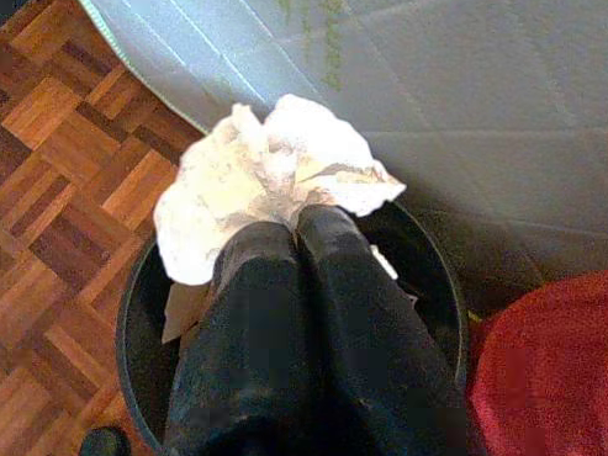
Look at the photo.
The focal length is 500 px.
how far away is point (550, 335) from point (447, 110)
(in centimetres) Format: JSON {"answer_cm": 14.4}
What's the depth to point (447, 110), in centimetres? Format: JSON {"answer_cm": 30.2}
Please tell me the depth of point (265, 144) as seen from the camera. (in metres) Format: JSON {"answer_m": 0.119}
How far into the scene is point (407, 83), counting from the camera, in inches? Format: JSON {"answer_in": 11.9}
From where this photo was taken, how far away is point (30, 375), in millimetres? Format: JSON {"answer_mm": 696}
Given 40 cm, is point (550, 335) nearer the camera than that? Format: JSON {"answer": true}
